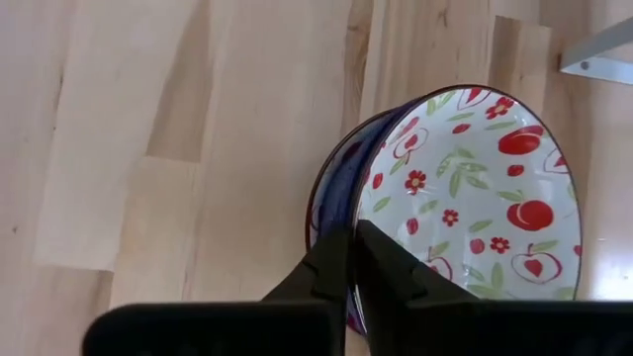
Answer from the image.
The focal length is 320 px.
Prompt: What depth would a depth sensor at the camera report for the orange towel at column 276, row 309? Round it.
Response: no orange towel in this image

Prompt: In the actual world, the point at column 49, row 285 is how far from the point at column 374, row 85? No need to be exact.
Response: approximately 226 millimetres

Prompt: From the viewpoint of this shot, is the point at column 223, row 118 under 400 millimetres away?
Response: yes

